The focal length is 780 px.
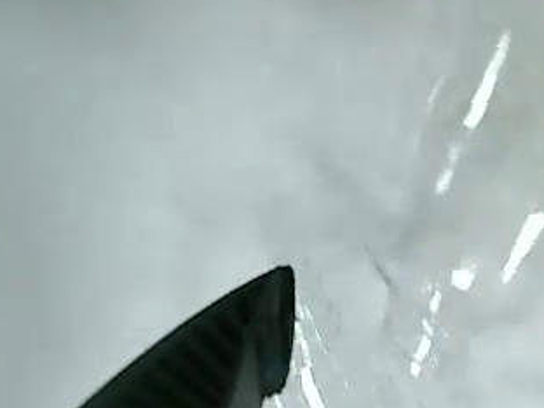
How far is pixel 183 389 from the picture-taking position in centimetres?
10.6

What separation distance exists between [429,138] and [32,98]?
0.081 meters

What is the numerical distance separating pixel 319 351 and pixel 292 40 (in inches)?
3.09

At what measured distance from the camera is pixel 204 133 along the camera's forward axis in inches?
6.45

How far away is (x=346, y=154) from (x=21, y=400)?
0.353ft

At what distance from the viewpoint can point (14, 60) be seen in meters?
0.162

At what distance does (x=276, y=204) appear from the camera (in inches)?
6.68

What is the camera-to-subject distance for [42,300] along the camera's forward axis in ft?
0.624

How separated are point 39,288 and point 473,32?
0.113 m

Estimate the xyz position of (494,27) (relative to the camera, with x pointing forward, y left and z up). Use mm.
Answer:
(149, -43, 34)

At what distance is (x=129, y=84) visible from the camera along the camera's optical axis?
0.161 m

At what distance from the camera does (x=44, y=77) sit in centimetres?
16.3

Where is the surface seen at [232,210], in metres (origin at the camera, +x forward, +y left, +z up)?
(0.171, 0.008, -0.001)

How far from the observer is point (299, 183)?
0.167m

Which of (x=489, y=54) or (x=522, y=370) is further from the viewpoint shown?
(x=522, y=370)

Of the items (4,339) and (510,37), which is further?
(4,339)

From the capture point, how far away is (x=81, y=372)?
200 millimetres

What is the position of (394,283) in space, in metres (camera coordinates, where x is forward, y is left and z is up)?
(0.179, -0.028, -0.018)

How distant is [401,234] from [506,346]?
0.132 feet

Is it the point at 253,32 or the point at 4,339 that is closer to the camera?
the point at 253,32

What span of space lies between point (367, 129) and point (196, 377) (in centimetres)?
7.1
